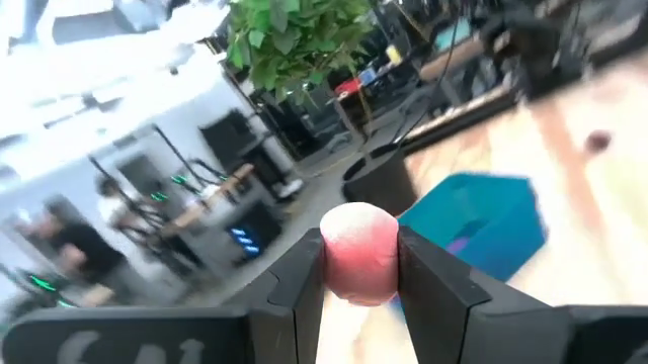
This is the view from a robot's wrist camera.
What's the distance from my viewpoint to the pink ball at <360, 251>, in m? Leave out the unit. 0.096
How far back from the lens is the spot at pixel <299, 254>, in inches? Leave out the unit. 3.3
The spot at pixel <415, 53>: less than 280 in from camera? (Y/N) Y
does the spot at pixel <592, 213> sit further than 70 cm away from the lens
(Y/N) N
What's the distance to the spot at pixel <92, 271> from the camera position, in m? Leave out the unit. 3.183
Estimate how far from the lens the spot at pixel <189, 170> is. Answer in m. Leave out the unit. 3.986
